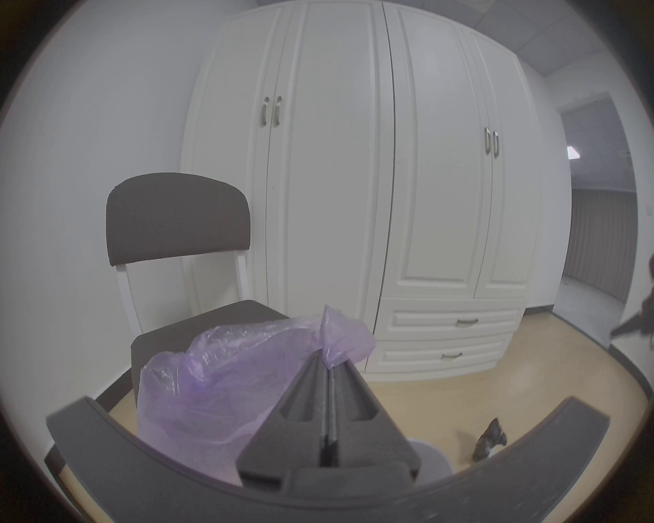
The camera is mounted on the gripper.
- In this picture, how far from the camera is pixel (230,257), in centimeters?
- About 58.7 cm from the camera.
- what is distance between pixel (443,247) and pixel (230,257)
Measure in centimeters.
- Around 74.5 cm, point to point.
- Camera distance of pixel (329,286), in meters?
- It's about 0.594 m away.
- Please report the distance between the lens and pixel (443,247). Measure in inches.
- Estimated at 21.0 in.
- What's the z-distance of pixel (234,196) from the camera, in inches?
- The depth is 18.3 in.
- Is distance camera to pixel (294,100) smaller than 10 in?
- No
